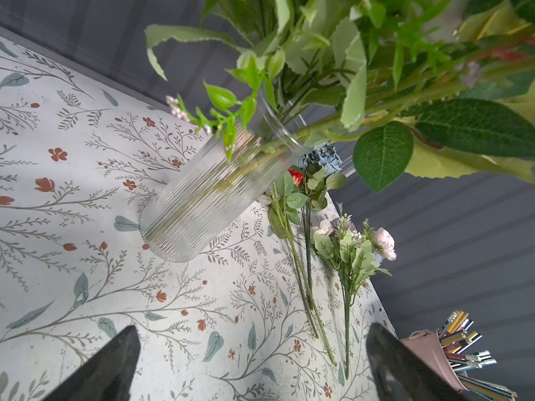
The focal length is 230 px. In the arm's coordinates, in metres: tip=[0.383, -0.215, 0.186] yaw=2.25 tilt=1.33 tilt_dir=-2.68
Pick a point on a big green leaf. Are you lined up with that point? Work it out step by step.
Big green leaf: at (469, 124)
Going straight down, the gripper lands at: (112, 395)
Gap right in the image ~ 0.051 m
Gap up in the image ~ 0.074 m
Image right, in the arm's axes = (cos(yaw), sin(yaw)) = (cos(2.25), sin(2.25)) = (-0.628, 0.778)
Image up, in the arm's axes = (-sin(yaw), cos(yaw)) = (-0.778, -0.628)
Move = gap right * image right + gap up * image up = 0.051 * (-0.628, 0.778) + 0.074 * (-0.778, -0.628) = (-0.090, -0.007) m
Goal = tip + move = (0.383, -0.215) + (-0.090, -0.007) = (0.293, -0.222) m
Distance to move = sqrt((-0.090)**2 + (-0.007)**2) = 0.090 m
Lined up (within 0.02 m)? 0.090 >= 0.02, so no
